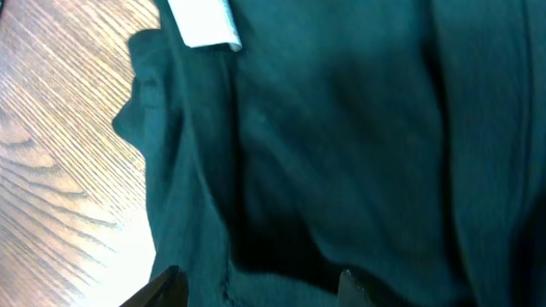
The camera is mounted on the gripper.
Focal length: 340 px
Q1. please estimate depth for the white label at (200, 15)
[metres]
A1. About 0.170 m

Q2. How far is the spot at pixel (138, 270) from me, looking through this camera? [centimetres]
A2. About 22.3 cm

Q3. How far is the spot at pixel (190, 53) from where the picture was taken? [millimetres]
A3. About 179 mm

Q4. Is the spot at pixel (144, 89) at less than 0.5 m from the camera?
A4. Yes

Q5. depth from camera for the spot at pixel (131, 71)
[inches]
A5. About 8.5 in

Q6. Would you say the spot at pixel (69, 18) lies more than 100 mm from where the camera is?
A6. Yes

